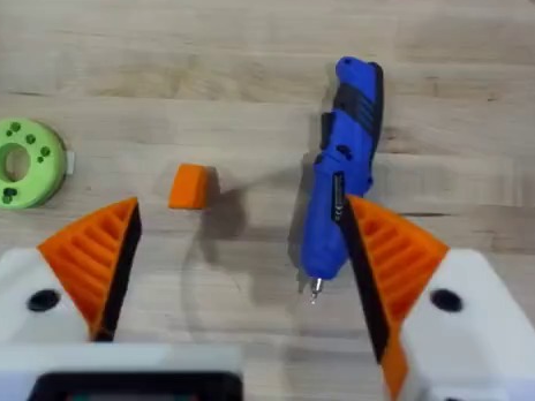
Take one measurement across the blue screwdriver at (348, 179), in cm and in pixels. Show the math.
Actual span ~ 5.4 cm
Opposite edges: (312, 173), (371, 184)
Span in pixels = sqrt((371 - 312)**2 + (184 - 173)**2) = 60 px
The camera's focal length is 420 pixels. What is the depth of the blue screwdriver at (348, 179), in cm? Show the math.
Depth = focal length * actual span / span in pixels = 420 * 5.4 / 60 = 37.8 cm
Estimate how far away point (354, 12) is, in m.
0.422
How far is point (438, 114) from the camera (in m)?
0.414
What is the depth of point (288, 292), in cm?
40.9
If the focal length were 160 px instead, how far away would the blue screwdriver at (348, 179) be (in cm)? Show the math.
Depth = focal length * actual span / span in pixels = 160 * 5.4 / 60 = 14.4 cm
